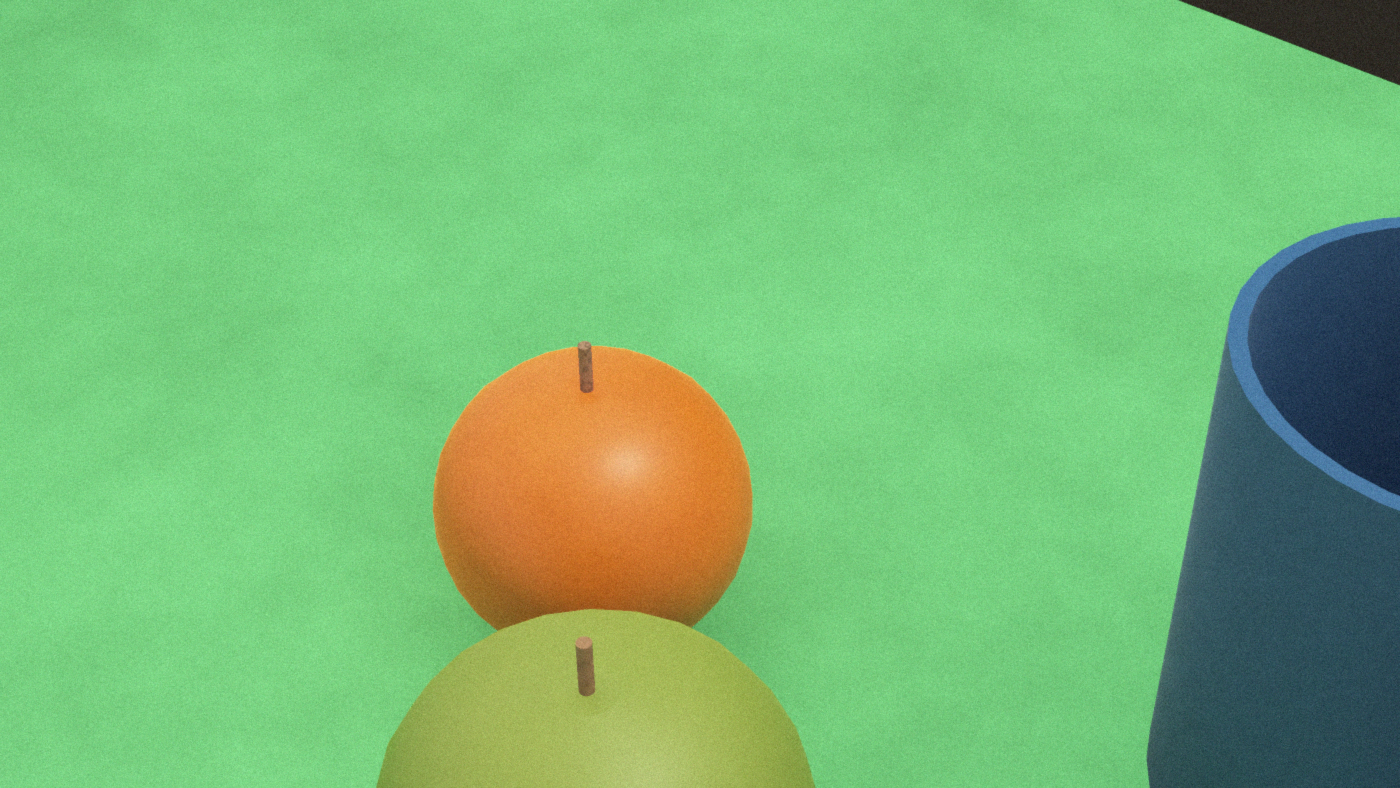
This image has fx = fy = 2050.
Distance of the spot at (650,640) from the lens? In cm, please.
About 31.6 centimetres from the camera.
Tell me how far into the scene the spot at (1358,26) sits, measured from the camera. In cm, please.
The spot at (1358,26) sits about 98.4 centimetres away.
Under 70 centimetres from the camera, the spot at (684,445)? Return a boolean.
True
The spot at (509,616) further away than the spot at (625,731)? Return a boolean.
True
Estimate the distance from the camera to the spot at (409,392). In cm, please.
That's 46.5 centimetres.
Depth to the spot at (606,569), please. In cm, please.
I'd say 36.5 centimetres.
